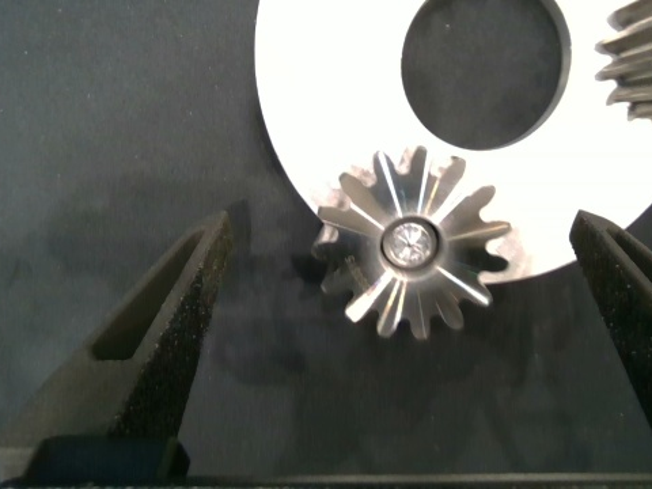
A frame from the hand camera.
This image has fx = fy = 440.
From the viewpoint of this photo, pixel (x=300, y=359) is 16.2 cm away.
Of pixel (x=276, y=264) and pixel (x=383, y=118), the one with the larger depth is pixel (x=276, y=264).
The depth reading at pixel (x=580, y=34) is 11.8 cm.
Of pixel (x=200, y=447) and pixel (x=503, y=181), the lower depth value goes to pixel (x=503, y=181).
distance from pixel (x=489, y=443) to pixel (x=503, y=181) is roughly 10.2 cm
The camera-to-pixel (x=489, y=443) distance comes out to 16.4 cm.
